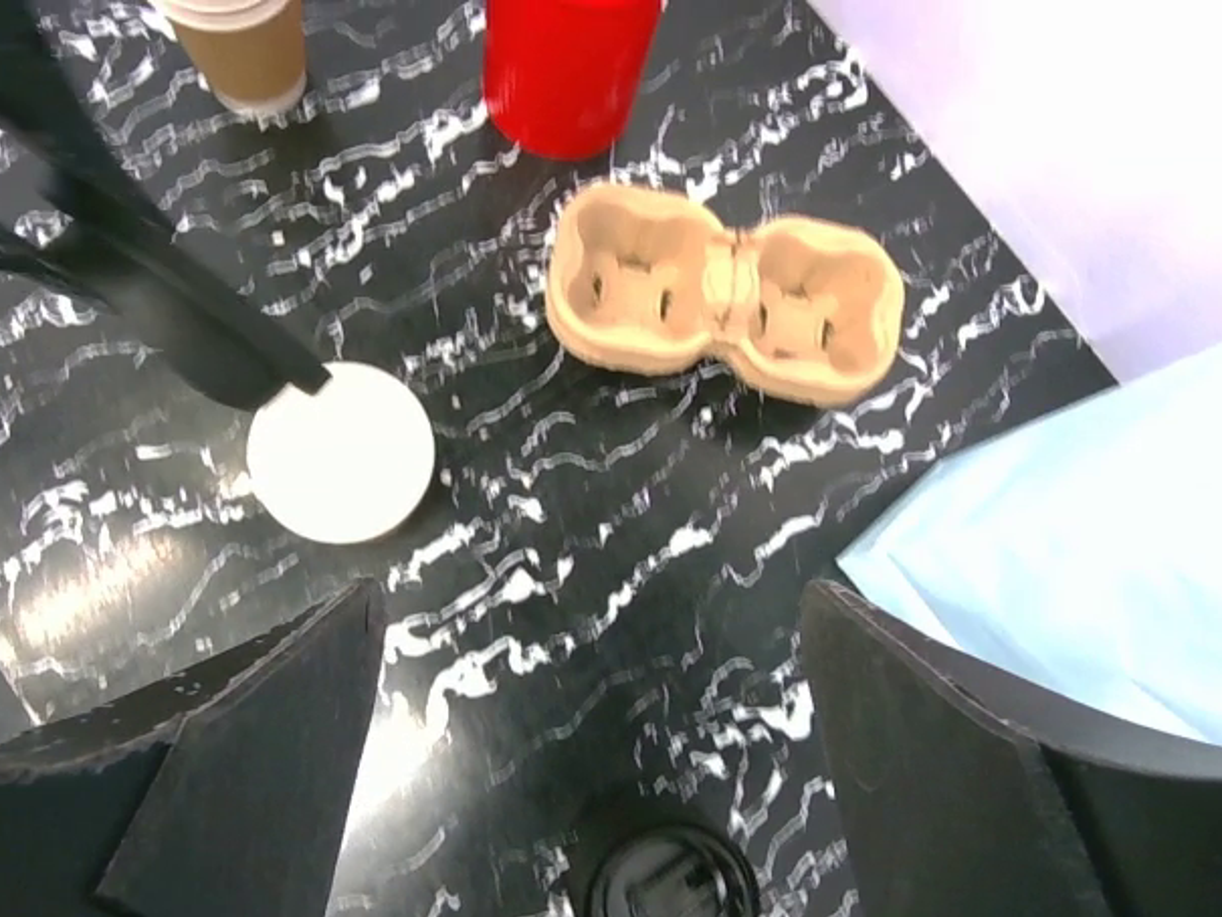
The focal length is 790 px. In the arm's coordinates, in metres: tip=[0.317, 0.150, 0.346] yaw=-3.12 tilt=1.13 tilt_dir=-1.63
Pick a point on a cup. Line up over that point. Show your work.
Cup: pixel (562, 59)
Spot straight below the gripper: (495, 667)
Gap right in the picture ≈ 0.022 m
Gap up in the picture ≈ 0.344 m
Picture right, in the arm's axes = (cos(yaw), sin(yaw)) = (cos(-3.12), sin(-3.12)) = (-1.000, -0.022)
Picture up, in the arm's axes = (-sin(yaw), cos(yaw)) = (0.022, -1.000)
Move = gap right · picture right + gap up · picture up = 0.022 · (-1.000, -0.022) + 0.344 · (0.022, -1.000) = (-0.014, -0.344) m
New position = tip + move = (0.317, 0.150) + (-0.014, -0.344) = (0.303, -0.194) m
Distance to move = √((-0.014)² + (-0.344)²) = 0.344 m
Lined up already (within 0.02 m)? 0.344 ≥ 0.02, so no
